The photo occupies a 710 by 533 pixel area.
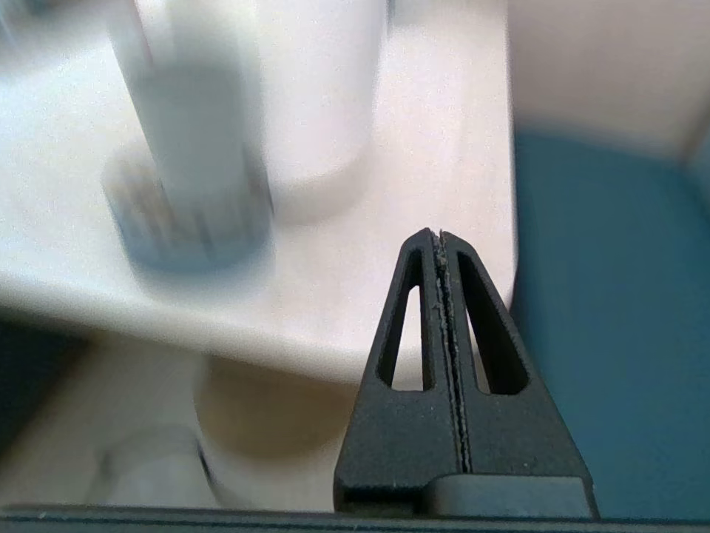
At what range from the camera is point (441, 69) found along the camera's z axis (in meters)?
0.689

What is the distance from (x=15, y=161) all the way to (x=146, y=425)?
75.8 centimetres

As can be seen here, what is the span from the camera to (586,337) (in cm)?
72.1

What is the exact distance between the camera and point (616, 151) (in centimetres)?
114.9

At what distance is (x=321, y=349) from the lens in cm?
33.5

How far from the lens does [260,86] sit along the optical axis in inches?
14.62

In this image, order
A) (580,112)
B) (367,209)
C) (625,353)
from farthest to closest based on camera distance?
1. (580,112)
2. (625,353)
3. (367,209)

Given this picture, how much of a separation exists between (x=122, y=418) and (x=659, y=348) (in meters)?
1.081

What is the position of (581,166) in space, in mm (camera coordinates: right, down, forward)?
(538, -239, 1087)

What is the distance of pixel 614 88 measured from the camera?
121.7 centimetres

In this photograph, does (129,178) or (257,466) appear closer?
(129,178)

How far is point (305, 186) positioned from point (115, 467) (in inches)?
34.05

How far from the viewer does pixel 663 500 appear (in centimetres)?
54.8

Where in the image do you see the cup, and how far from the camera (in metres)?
[197,140], 0.324 metres

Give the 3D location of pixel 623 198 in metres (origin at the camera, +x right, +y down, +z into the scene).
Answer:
(0.592, -0.150, 1.003)

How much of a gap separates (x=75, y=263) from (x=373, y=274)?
0.758ft

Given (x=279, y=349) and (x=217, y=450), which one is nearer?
(x=279, y=349)

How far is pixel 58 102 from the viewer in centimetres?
56.9
